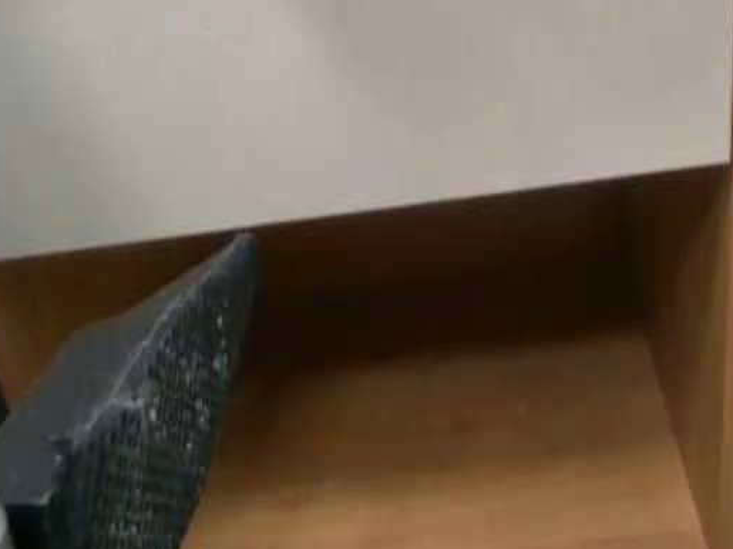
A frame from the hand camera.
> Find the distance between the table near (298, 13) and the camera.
~31.4 centimeters
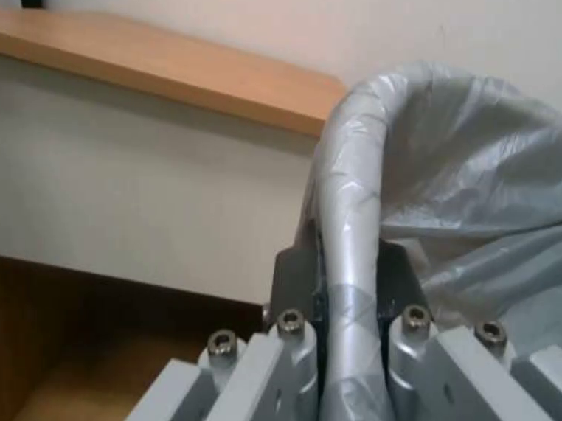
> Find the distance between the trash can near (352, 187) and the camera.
~11.9 centimeters
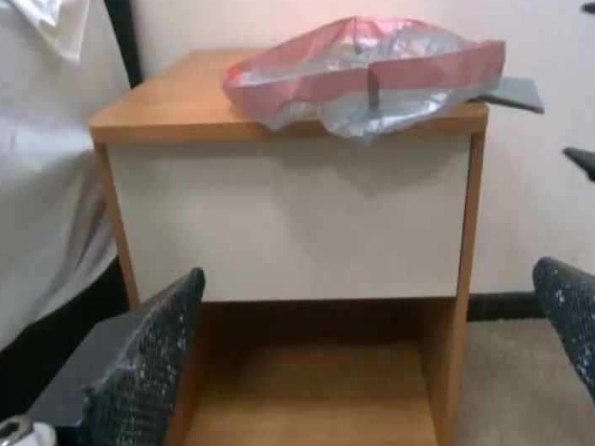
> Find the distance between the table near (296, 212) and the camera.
~45.0 centimeters
